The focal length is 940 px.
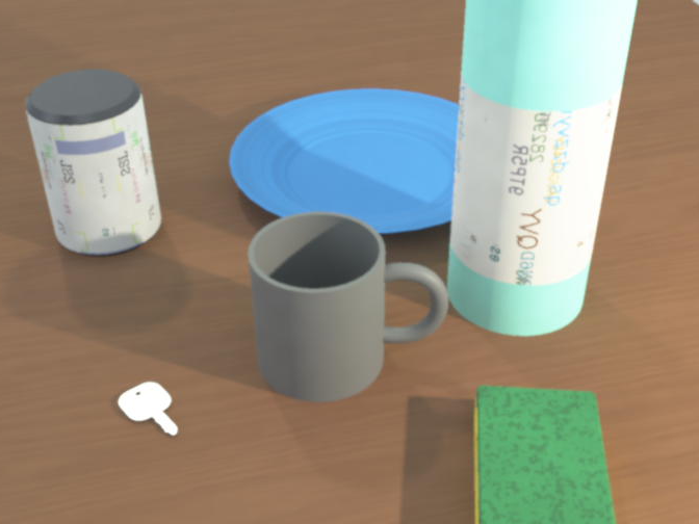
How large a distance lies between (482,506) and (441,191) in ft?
1.019

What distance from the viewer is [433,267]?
64.0 cm

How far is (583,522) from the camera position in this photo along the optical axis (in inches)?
17.33

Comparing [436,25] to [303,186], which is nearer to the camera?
[303,186]

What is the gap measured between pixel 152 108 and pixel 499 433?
0.480m

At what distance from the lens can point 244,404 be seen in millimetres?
538

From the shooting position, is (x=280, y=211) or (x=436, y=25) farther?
(x=436, y=25)

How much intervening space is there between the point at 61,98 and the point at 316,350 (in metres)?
0.245

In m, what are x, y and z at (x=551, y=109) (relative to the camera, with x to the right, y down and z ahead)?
(0.105, -0.079, 0.489)

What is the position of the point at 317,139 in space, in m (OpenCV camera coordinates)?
(-0.026, -0.100, 0.771)

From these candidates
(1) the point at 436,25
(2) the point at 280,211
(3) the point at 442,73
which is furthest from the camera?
(1) the point at 436,25

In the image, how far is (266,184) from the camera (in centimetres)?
70.3

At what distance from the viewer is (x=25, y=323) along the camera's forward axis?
597mm

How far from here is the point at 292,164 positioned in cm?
74.2

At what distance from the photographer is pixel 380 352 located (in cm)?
55.0

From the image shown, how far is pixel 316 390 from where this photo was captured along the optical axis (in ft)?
1.750

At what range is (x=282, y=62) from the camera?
90.0 cm

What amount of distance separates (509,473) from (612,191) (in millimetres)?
319

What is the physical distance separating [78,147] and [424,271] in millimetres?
239

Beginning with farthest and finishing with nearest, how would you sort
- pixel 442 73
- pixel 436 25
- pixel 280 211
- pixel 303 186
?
pixel 436 25 → pixel 442 73 → pixel 303 186 → pixel 280 211

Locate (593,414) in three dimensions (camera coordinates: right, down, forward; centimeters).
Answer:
(12.8, 8.0, 49.5)

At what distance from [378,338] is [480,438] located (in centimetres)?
8.9

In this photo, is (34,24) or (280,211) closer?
(280,211)
